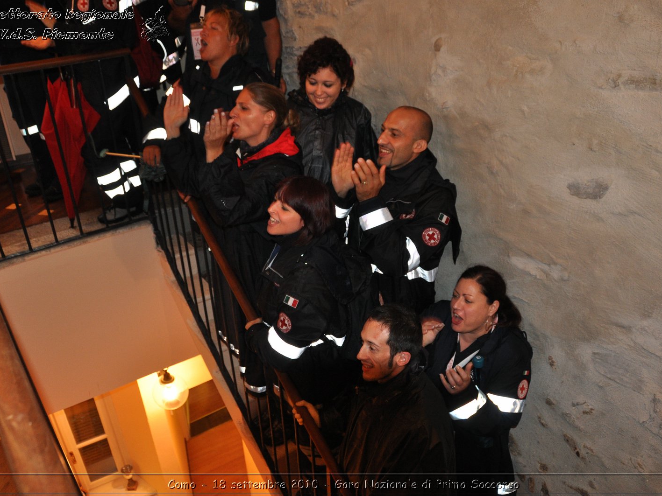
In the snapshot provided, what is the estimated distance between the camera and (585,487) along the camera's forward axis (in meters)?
2.21

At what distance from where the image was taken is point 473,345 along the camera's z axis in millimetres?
2220

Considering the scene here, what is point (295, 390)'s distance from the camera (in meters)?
1.90

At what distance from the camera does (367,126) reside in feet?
8.79

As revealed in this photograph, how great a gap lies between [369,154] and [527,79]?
3.08 ft

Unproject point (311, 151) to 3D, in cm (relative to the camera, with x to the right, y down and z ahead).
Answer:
(-10, -48, 265)

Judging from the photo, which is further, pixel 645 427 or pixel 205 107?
pixel 205 107

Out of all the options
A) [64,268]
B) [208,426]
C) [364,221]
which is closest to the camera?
[364,221]

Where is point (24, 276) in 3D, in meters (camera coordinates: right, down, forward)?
(-2.00, 0.19, 3.52)

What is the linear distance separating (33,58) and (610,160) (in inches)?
152

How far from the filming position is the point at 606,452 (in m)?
2.06

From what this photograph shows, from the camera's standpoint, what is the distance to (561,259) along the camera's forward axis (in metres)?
2.01

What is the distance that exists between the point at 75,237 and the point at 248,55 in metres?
1.69

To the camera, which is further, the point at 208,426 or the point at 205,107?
the point at 208,426

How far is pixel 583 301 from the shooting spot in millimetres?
1976

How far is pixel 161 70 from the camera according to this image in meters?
3.56

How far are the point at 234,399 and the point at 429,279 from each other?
1.33 metres

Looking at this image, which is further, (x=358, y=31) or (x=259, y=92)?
(x=358, y=31)

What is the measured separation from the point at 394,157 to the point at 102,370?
9.80 feet

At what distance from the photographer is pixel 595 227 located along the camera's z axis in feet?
6.08

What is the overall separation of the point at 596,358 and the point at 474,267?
1.93 ft

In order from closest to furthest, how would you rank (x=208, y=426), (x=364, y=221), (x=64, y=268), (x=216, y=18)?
(x=364, y=221) < (x=216, y=18) < (x=64, y=268) < (x=208, y=426)

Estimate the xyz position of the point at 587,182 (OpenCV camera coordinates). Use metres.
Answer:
(0.90, -0.23, 1.83)
